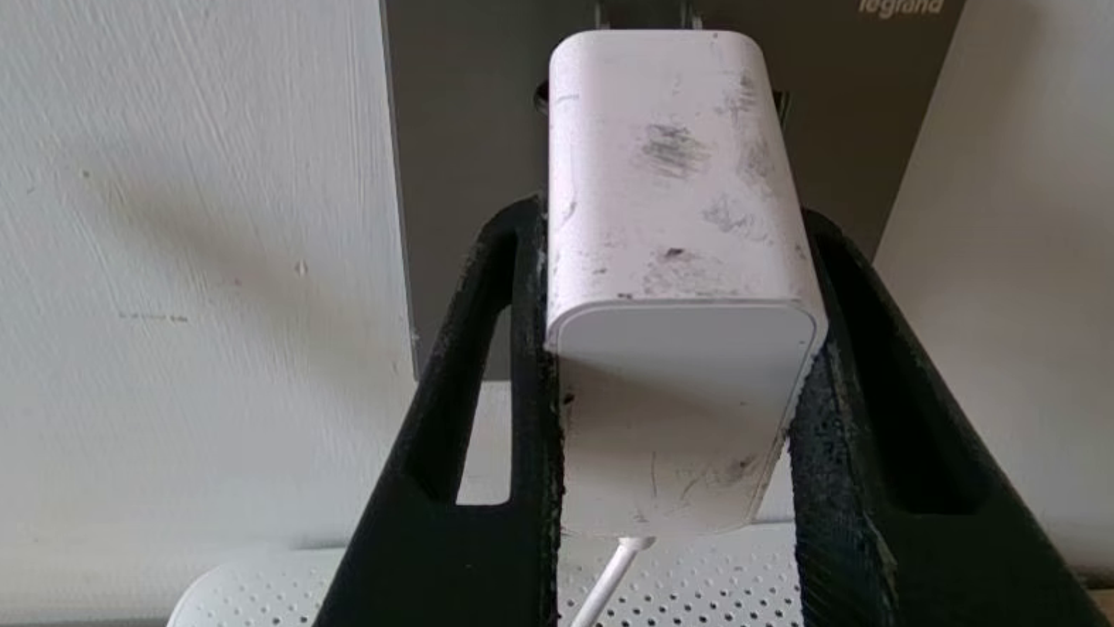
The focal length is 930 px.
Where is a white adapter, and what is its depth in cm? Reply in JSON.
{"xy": [668, 173], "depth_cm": 10.7}
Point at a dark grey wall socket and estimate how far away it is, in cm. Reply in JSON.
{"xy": [893, 91], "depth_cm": 14.8}
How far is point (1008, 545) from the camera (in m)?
0.078
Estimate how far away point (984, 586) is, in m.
0.075
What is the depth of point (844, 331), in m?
0.102
